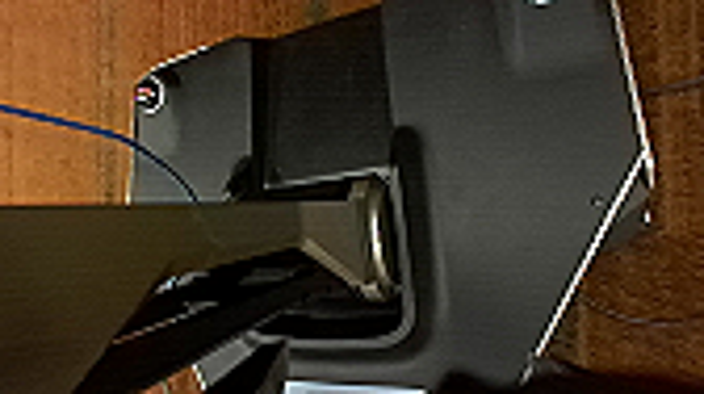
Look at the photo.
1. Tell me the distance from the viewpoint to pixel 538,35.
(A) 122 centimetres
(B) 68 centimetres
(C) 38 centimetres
(C)
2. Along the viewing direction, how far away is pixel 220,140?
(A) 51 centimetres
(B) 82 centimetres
(A)
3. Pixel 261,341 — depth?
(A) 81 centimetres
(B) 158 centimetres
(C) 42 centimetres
(C)
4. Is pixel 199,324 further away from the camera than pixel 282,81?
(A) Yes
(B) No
(B)
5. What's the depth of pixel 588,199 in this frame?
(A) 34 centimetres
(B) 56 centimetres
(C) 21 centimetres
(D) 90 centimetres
(A)
